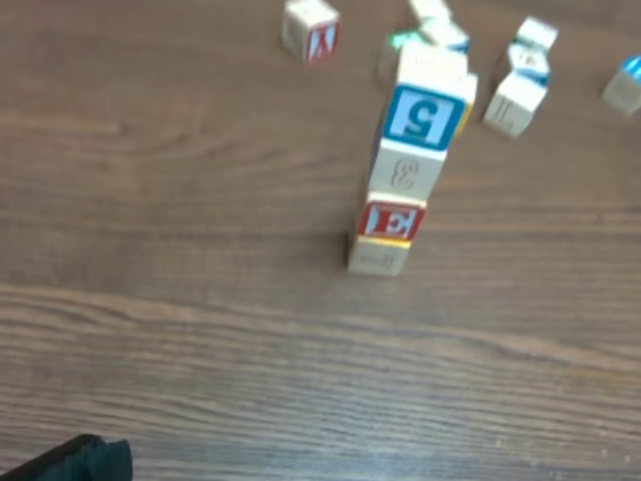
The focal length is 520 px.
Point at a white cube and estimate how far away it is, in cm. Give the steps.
Location: (518, 96)
Edges: (501, 131), (527, 79)
Size in the image = √((527 - 501)² + (131 - 79)²) = 58 px
Actual size ≈ 4.1 cm
Depth = focal length × actual size / size in the image = 520 × 4.1 / 58 = 36.8 cm
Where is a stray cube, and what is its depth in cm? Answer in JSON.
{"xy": [632, 85], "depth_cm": 42.6}
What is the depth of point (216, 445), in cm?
23.0
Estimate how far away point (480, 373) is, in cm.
27.8
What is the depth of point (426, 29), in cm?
38.9
